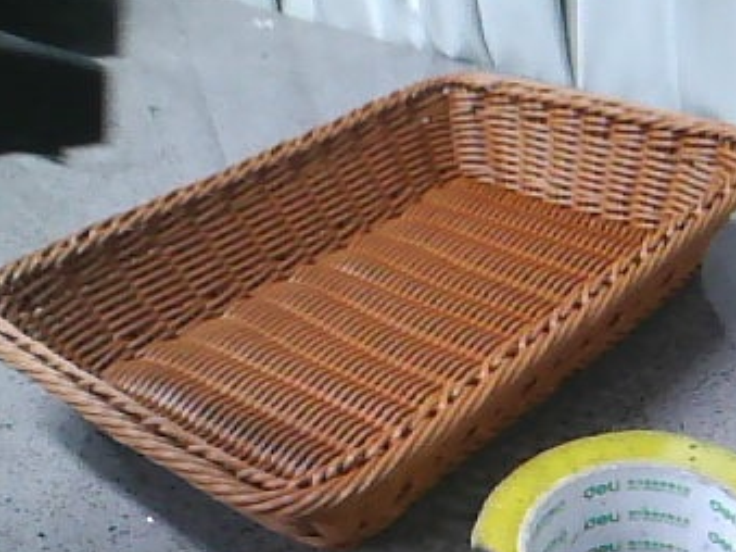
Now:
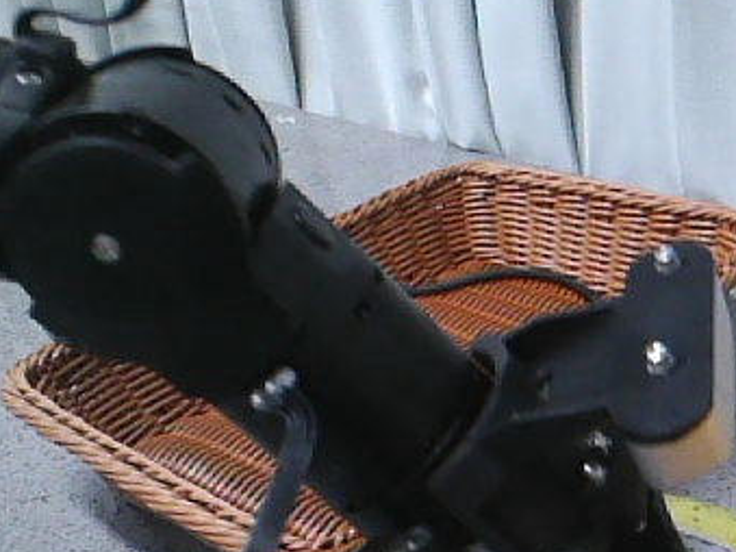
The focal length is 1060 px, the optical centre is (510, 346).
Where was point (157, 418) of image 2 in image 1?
[127, 342]
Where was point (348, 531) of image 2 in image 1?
[327, 469]
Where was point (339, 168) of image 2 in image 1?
[320, 77]
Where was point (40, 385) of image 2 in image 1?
[0, 308]
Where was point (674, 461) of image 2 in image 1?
moved
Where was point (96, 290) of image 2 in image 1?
moved
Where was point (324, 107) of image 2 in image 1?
[304, 10]
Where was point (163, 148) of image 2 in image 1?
moved
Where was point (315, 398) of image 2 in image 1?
moved
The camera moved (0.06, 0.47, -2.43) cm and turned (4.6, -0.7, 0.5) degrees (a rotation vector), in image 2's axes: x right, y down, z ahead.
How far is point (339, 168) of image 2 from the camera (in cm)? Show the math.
Same point in image 1: (320, 77)
Lens distortion: small
Without the rotation = (320, 77) rotated by (-4.6, 0.7, -0.5) degrees = (334, 168)
Parallax in x = 334 - 339 = -5 px, too small to triangulate
Depth by eye ~ 89.9 cm
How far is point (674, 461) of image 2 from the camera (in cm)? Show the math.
Same point in image 1: it moved, so can't triangulate
Depth by eye ~ 25.4 cm
